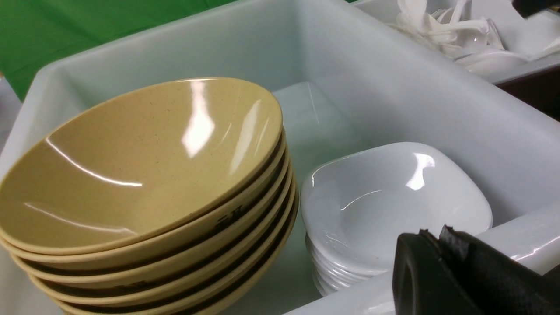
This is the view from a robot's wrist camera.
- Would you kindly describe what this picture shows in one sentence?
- A pale plastic tub holds a tilted stack of tan bowls beside a stack of smaller white dishes, with a dark gripper at the lower right and another container of white items behind.
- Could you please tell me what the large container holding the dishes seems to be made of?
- Pale, translucent plastic
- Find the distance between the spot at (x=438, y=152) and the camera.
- Its depth is about 33.6 cm.
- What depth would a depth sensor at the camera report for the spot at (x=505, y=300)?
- 8.3 cm or so.
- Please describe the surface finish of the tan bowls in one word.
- Glossy
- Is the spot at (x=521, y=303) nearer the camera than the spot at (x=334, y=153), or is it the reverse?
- The spot at (x=521, y=303) is the nearer one.
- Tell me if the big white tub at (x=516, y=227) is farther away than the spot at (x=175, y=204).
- No.
